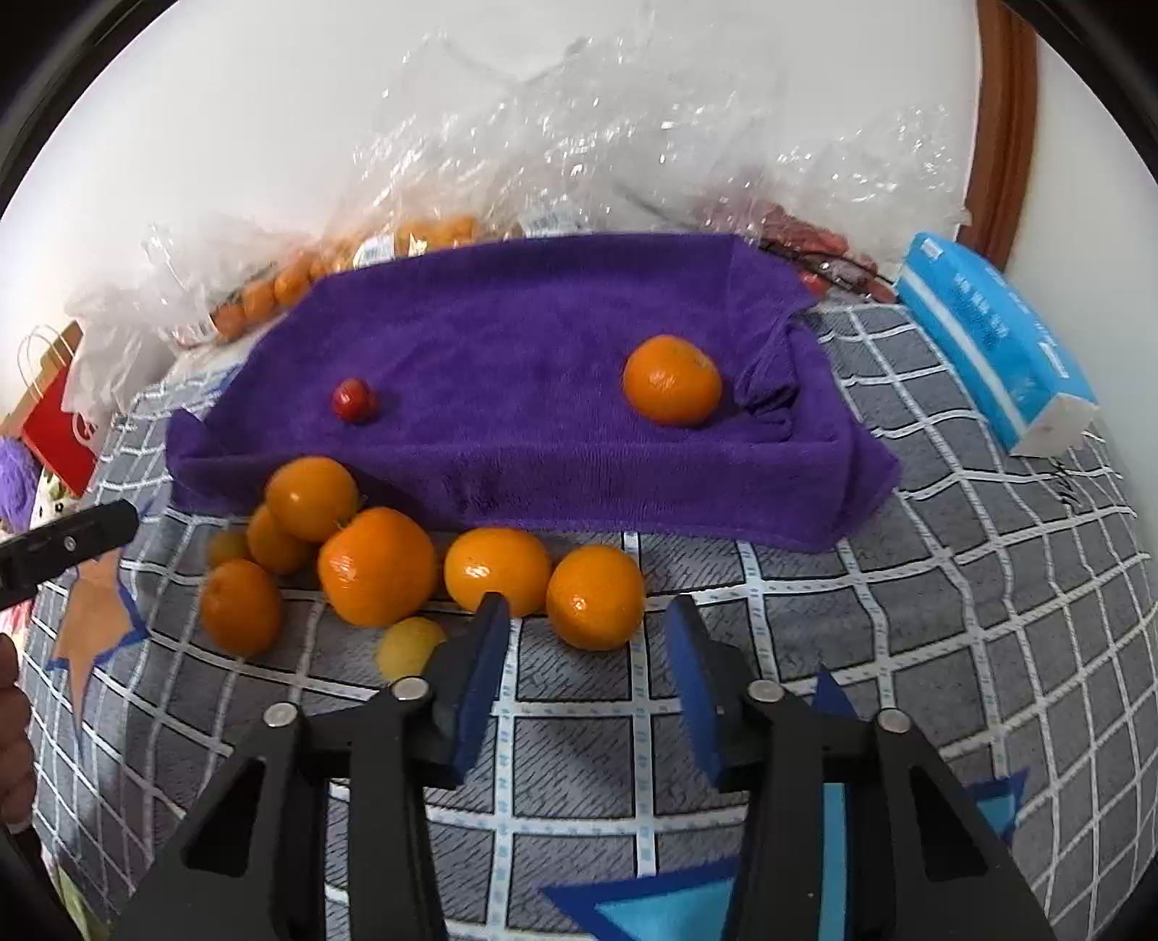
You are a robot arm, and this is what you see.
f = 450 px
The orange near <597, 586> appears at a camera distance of 13.1 centimetres.
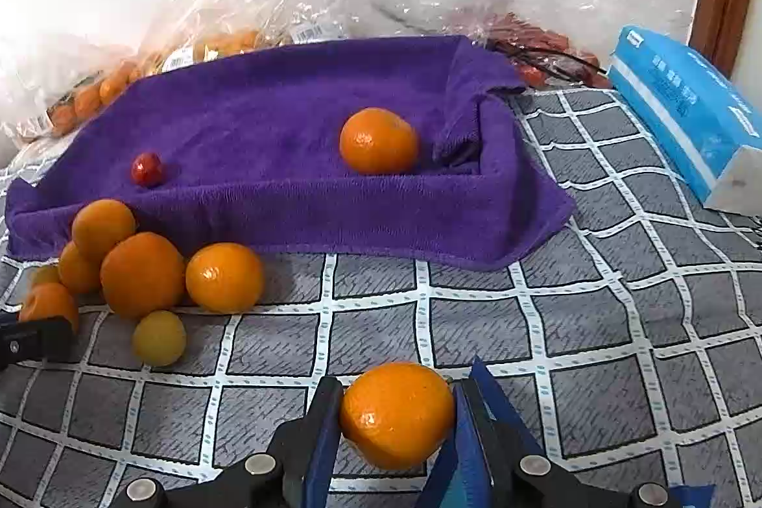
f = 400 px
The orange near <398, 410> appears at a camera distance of 10.3 centimetres.
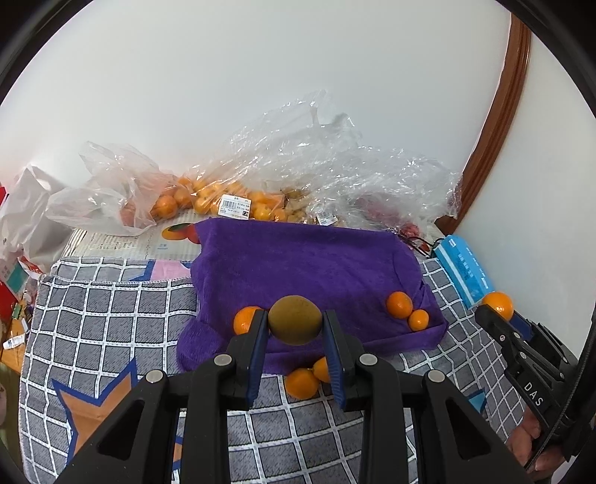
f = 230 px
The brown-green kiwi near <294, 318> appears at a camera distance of 10.7 centimetres.
